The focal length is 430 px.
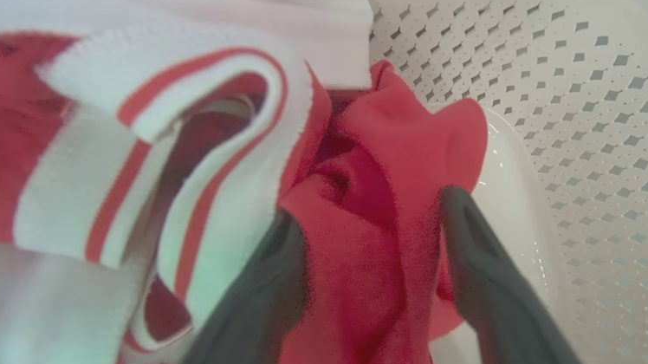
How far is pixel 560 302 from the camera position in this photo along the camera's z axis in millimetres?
254

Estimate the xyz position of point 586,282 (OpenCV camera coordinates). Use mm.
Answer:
(151, 59, 235)

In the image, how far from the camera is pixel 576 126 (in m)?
0.21

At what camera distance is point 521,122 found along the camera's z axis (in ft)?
0.77

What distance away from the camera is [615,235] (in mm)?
211

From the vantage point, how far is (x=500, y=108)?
0.23 meters

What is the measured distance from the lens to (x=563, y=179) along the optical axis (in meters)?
0.23

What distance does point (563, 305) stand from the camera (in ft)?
0.82

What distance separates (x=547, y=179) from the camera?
0.799 feet

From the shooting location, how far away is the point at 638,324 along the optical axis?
0.20 metres
